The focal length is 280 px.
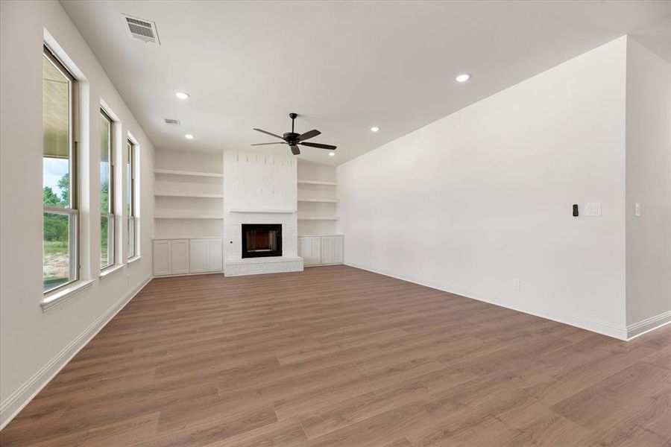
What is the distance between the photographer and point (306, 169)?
26.5 ft

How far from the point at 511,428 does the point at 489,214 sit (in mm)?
2880

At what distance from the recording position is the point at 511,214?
3.56m

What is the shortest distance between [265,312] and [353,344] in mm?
1415

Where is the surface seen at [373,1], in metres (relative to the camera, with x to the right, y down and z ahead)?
(0.29, -1.73, 2.17)

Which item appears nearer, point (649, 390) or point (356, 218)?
point (649, 390)

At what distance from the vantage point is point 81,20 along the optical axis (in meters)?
2.36

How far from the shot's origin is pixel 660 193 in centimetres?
290

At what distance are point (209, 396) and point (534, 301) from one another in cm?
350

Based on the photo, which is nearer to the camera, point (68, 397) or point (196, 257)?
point (68, 397)

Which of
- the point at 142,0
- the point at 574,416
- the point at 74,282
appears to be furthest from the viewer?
the point at 74,282

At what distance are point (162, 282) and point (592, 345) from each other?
20.9 feet

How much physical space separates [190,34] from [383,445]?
3399 millimetres

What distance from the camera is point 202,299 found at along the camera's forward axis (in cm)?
412

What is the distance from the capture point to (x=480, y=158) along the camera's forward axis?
12.9 ft

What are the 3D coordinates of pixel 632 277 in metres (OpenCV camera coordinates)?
(2.82, 0.51, 2.66)

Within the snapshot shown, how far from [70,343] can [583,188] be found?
4954 millimetres

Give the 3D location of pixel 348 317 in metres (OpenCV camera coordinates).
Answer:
(0.15, 1.10, 3.26)

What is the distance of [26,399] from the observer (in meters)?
1.70

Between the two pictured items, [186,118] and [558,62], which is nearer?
[558,62]

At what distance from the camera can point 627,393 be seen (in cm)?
180

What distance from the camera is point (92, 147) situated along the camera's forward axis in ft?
8.80

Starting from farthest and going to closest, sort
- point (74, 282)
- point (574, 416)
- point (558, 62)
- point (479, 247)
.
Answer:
point (479, 247) > point (558, 62) > point (74, 282) > point (574, 416)
